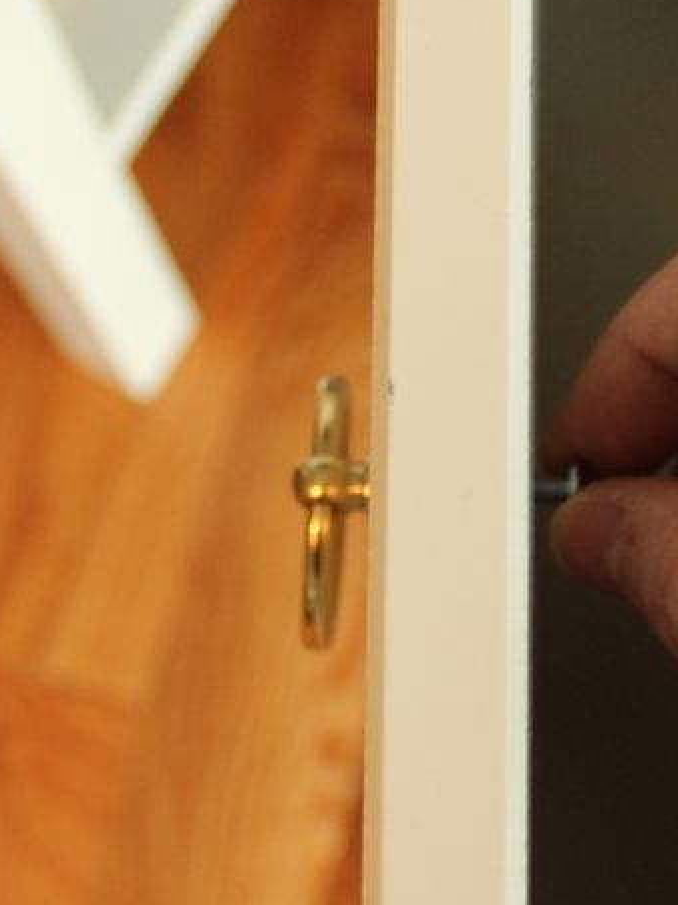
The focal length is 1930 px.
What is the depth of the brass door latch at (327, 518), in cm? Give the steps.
Edges: (330, 375), (328, 646)
True size ≈ 5.6 cm
Apparent size = √((330 - 328)² + (646 - 375)²) = 271 px
Distance from the camera = focal length · true size / apparent size = 1930 · 5.6 / 271 = 39.9 cm
